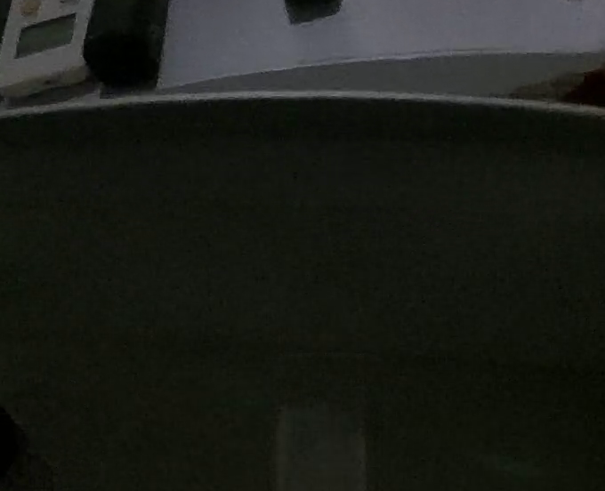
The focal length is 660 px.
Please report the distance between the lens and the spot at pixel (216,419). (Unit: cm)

approx. 18.5cm

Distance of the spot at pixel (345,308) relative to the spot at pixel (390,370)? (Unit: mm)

approx. 47mm

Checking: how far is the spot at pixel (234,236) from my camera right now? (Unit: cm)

approx. 12.7cm

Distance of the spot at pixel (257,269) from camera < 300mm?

yes

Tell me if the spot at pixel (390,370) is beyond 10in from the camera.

no

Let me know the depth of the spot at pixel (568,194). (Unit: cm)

approx. 9.8cm

